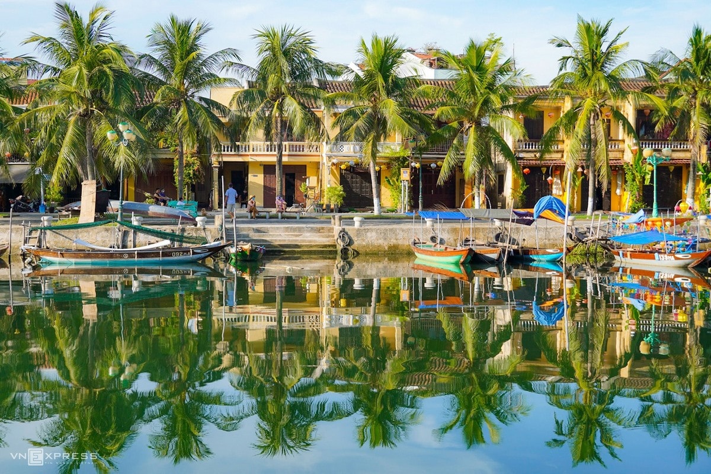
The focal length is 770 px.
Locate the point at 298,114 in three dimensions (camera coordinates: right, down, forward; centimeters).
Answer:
(-225, -489, 3058)

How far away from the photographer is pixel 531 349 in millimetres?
12891

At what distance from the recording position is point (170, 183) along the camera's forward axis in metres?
39.6

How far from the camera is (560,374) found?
37.0 feet

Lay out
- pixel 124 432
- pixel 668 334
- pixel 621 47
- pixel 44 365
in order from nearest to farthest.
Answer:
pixel 124 432 → pixel 44 365 → pixel 668 334 → pixel 621 47

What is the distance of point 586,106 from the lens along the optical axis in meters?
30.6

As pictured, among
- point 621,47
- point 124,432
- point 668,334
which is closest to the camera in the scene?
point 124,432

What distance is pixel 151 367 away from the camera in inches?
457

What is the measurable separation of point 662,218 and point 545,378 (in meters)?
17.7

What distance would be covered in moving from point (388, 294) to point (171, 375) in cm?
891

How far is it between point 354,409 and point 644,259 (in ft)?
58.1

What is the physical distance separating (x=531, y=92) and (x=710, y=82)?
8.36m

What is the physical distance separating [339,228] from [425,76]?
17.4m

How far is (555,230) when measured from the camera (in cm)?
2895

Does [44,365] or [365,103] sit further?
[365,103]

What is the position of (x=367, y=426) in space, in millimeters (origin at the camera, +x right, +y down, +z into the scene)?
(144, 2249, 9102)

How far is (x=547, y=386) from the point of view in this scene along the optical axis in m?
10.7

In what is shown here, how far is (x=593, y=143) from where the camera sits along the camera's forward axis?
32.1 m

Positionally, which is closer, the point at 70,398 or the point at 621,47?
the point at 70,398

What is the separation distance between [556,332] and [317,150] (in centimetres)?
2539

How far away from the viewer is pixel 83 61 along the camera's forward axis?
1049 inches

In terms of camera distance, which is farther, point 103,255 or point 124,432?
point 103,255

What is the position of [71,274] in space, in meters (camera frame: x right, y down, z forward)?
(-8.40, 1.10, 22.77)
